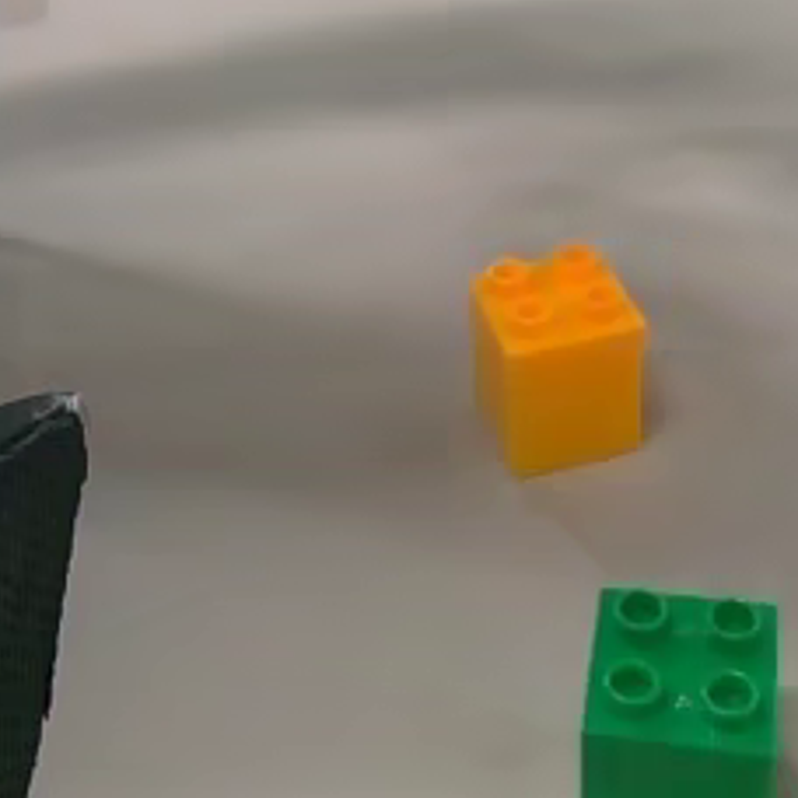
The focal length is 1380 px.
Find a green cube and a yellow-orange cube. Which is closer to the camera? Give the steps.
Green cube: at (677, 729), depth ≈ 21.7 cm
Yellow-orange cube: at (561, 337), depth ≈ 29.5 cm
Comparison: 21.7 < 29.5
Closer to the camera: green cube
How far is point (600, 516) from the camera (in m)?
0.295
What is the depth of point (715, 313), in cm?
34.9
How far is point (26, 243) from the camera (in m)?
0.402
